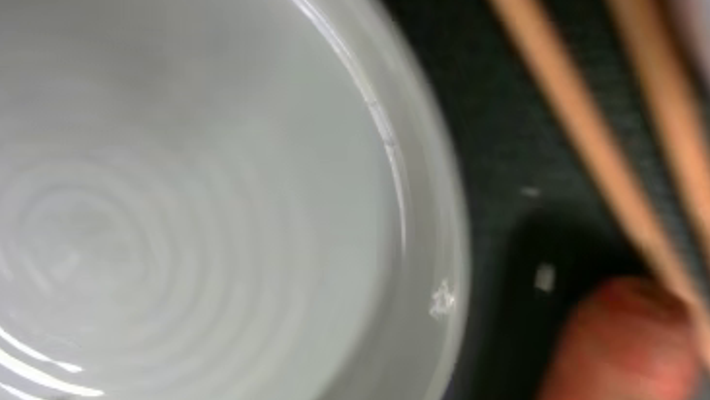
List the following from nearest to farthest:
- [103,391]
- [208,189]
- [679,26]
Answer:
[679,26], [208,189], [103,391]

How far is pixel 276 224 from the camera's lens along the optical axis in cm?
15.6

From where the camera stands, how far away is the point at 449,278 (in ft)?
0.498

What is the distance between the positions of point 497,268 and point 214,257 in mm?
72

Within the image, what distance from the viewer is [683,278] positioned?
0.488ft

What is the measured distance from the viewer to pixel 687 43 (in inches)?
5.24

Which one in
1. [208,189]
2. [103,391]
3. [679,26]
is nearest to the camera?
[679,26]

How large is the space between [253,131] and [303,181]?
16 mm

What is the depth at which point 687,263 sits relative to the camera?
14.9 cm

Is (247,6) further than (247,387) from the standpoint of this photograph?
No

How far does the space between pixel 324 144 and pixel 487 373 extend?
0.075m

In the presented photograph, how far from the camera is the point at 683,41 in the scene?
5.23 inches

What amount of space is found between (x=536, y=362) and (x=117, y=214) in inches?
4.50

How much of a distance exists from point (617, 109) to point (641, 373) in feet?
0.194

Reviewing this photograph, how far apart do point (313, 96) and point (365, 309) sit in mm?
55

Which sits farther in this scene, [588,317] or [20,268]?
[20,268]

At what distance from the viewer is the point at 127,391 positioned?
17.6cm

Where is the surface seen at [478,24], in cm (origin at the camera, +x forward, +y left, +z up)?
(14.0, -2.7, 3.8)

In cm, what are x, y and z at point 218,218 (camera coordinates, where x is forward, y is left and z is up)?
(15.7, 3.3, -0.5)

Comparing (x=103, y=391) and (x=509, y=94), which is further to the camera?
(x=103, y=391)

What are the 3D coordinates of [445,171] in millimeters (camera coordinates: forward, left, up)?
(147, -21, 6)

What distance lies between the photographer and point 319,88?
14.5cm

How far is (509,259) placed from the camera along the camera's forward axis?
6.13 inches
